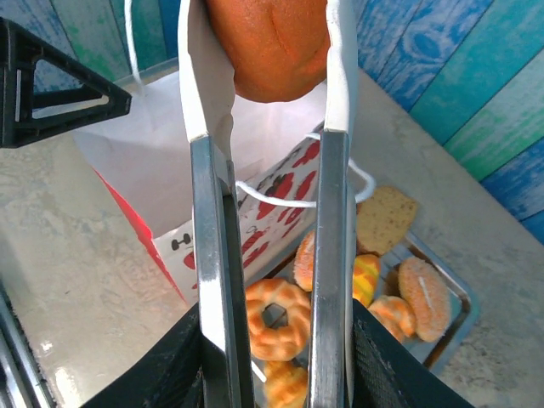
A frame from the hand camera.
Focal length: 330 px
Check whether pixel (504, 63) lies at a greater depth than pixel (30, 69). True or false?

true

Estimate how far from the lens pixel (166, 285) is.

17.8 inches

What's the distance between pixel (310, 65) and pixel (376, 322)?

4.0 inches

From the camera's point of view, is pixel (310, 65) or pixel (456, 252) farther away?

pixel (456, 252)

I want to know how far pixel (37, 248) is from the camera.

17.8 inches

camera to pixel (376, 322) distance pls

3.1 inches

